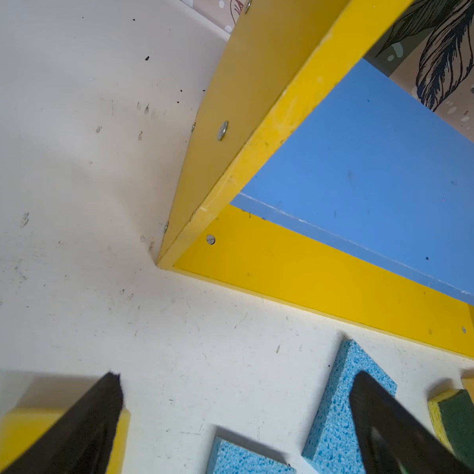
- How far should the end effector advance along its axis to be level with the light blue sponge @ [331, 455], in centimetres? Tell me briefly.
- Something like 6.8 cm.
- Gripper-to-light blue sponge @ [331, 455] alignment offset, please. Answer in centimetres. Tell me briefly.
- Correction is 9.0 cm right and 19.0 cm down.
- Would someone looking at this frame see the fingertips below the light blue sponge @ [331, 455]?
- No.
